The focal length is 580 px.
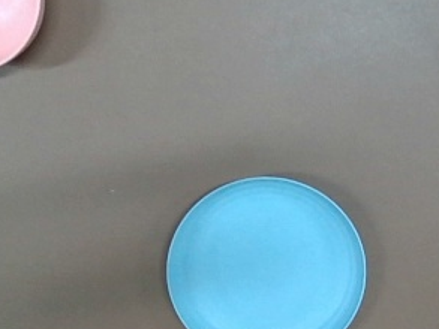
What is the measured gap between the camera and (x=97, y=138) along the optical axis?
1.954 ft

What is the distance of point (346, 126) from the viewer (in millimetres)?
566

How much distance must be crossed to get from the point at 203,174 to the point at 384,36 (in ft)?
0.732

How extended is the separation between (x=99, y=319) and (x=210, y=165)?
0.674ft

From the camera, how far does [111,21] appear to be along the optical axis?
57.7cm

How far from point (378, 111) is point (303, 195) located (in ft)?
0.364

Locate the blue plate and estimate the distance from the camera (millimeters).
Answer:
(265, 269), 595 millimeters

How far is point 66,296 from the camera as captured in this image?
0.623 meters

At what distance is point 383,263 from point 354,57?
0.211 m

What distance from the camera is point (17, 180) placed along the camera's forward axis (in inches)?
24.05

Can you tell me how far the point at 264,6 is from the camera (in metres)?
0.559

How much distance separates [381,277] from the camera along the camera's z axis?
1.916 ft

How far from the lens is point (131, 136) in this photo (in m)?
0.592

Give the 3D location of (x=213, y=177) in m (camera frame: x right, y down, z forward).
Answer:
(-0.005, 0.013, 0.589)

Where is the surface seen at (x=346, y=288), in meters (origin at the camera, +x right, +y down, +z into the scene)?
(0.132, 0.127, 0.585)
